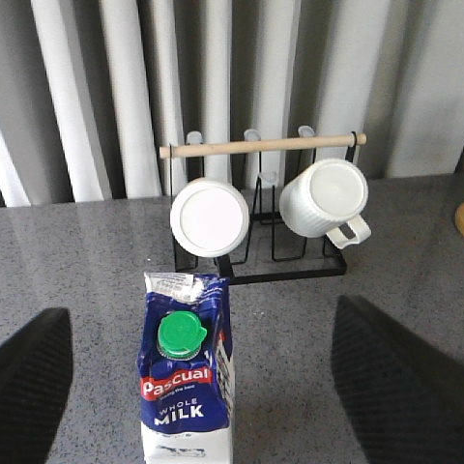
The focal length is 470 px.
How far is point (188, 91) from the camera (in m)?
0.70
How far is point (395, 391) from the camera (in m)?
0.08
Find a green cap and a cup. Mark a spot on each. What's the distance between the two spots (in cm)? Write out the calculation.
Green cap: pixel (181, 331), depth ~ 33.3 cm
Cup: pixel (325, 198), depth ~ 54.1 cm
Offset across the image ~ 17.9 cm
Depth offset = 54.1 - 33.3 = 20.8 cm
Straight-line distance = sqrt(offset across the image**2 + depth offset**2) = sqrt(17.9**2 + 20.8**2) = 27.4 cm
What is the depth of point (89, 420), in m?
0.49
